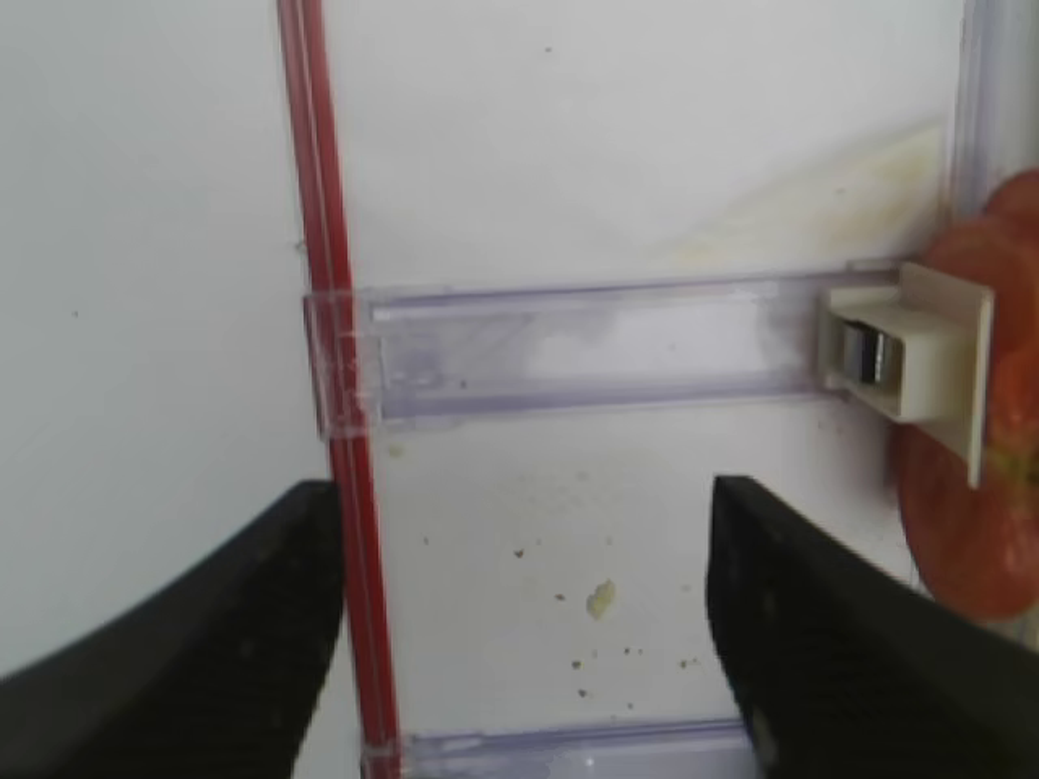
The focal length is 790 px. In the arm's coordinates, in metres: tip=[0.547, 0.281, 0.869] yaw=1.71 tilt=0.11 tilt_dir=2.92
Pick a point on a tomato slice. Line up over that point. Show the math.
Tomato slice: at (971, 539)
Where the gripper would land: (506, 359)
Gap right in the picture ≈ 0.104 m
Gap up in the picture ≈ -0.031 m
Picture right, in the arm's axes = (cos(yaw), sin(yaw)) = (cos(1.71), sin(1.71)) = (-0.139, 0.990)
Picture up, in the arm's axes = (-sin(yaw), cos(yaw)) = (-0.990, -0.139)
Move = gap right * picture right + gap up * picture up = 0.104 * (-0.139, 0.990) + (-0.031) * (-0.990, -0.139) = (0.016, 0.107) m
Target = tip + move = (0.547, 0.281) + (0.016, 0.107) = (0.563, 0.388) m
Length of the move = sqrt(0.016^2 + 0.107^2) = 0.108 m
Already lined up (within 0.02 m)? 0.108 >= 0.02, so no
